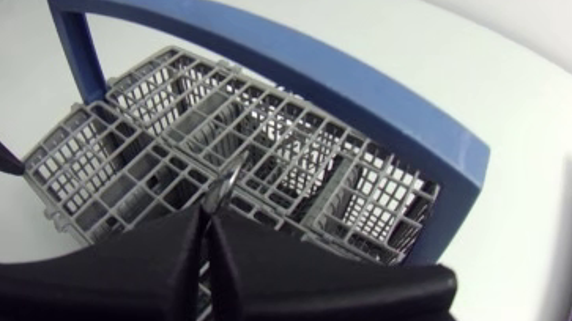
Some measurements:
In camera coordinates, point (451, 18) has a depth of 53 cm.
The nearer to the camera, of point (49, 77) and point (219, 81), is point (219, 81).
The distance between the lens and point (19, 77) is 40 cm.
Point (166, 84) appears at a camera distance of 23 cm.
